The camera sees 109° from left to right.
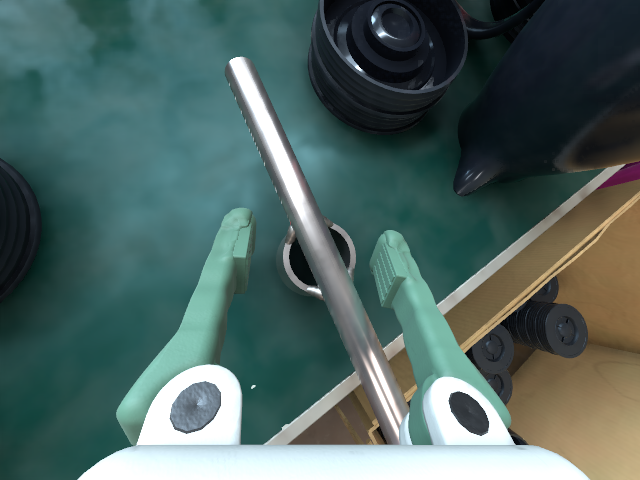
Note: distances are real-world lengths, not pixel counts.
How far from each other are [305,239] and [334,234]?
0.028m

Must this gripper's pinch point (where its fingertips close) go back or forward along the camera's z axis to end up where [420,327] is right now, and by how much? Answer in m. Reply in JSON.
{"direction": "back", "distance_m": 0.051}

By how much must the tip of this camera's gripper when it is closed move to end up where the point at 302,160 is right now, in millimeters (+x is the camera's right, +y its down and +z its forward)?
(-12, -65, 46)

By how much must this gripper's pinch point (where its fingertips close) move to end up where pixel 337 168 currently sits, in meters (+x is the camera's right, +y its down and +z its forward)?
(0.016, -0.060, 0.050)

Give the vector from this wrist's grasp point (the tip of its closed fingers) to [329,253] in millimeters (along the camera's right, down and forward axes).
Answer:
(6, 5, -28)

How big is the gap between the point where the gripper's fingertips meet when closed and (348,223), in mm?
53

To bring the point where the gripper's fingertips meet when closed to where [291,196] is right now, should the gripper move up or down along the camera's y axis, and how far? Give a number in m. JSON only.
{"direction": "up", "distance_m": 0.022}

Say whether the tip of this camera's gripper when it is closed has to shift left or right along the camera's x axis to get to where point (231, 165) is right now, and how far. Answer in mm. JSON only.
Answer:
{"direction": "left", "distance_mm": 65}

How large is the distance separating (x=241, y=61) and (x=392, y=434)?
7.50 inches

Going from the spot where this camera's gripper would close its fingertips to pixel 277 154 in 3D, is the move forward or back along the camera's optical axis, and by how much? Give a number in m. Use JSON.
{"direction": "back", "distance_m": 0.026}

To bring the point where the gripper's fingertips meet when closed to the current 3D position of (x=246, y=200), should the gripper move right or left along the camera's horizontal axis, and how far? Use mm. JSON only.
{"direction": "left", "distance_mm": 53}

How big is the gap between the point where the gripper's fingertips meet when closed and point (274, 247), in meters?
0.045

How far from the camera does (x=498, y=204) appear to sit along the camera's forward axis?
20.9 cm

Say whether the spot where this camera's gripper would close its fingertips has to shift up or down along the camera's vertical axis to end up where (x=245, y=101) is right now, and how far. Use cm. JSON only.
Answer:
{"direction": "up", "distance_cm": 7.0}

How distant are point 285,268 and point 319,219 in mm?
31

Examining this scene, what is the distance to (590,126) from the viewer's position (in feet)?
0.407

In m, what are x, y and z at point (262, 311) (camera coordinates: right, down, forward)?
(-0.040, 0.050, 0.160)

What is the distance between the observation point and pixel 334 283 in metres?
0.106

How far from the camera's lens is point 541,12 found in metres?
0.133

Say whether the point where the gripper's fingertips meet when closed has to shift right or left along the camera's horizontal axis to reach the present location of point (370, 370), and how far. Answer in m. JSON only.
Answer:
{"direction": "right", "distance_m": 0.025}
